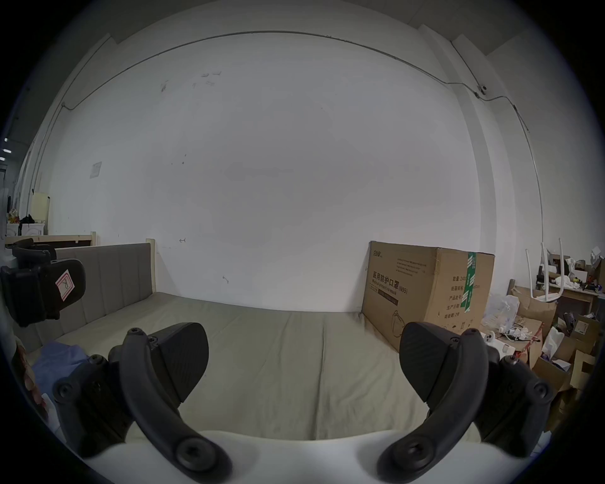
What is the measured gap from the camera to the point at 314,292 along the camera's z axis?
112.2cm

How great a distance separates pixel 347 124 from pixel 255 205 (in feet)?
2.854

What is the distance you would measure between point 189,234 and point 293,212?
704 mm

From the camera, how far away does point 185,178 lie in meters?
1.008

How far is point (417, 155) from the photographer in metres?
1.131

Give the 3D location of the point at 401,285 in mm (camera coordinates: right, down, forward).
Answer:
(471, 206, 754)

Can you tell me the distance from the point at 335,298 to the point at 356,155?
3.229 feet

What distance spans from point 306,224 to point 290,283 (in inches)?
15.08

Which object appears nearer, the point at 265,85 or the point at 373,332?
the point at 373,332

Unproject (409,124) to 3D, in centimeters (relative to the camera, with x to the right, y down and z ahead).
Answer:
(90.0, -98.4, 111.0)

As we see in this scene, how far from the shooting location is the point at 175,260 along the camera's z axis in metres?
1.025

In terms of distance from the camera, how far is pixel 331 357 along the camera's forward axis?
622 mm

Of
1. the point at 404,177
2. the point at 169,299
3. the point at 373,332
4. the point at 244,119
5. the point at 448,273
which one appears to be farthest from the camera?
the point at 404,177

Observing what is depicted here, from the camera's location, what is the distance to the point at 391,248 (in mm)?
883

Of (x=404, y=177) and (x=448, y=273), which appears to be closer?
(x=448, y=273)

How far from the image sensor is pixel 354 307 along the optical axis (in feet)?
3.786

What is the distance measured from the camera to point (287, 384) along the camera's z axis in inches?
17.89

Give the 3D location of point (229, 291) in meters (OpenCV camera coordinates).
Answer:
(-0.468, 0.318, 1.069)

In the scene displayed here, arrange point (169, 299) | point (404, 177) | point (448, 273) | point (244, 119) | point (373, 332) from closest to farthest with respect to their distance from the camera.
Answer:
point (448, 273) < point (373, 332) < point (169, 299) < point (244, 119) < point (404, 177)

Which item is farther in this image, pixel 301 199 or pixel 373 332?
pixel 301 199

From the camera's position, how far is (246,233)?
106.8 centimetres

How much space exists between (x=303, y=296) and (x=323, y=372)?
60.5 cm

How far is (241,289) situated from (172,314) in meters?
0.459
